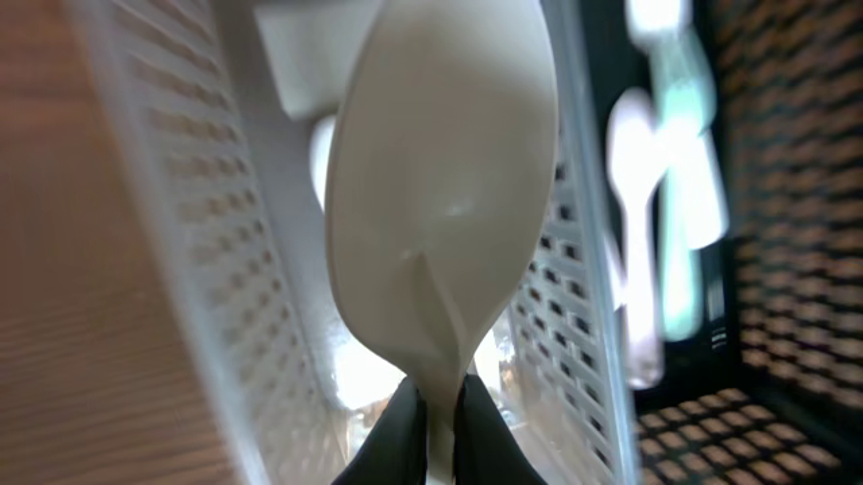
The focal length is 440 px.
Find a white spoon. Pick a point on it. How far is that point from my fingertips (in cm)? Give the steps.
Where the fingertips would meet: at (429, 398), depth ≈ 9.5 cm
White spoon: at (637, 162), depth ≈ 22.0 cm
Ahead = object depth − fingertip depth = 22.0 − 9.5 = 12.5 cm
Right of the fingertips ≈ 10.3 cm
Down from the fingertips ≈ -7.5 cm
Total distance = √(ahead² + right² + down²) = √(12.5² + 10.3² + (-7.5)²) = 17.8 cm
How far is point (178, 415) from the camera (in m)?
0.212
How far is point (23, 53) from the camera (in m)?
0.179
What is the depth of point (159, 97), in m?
0.133
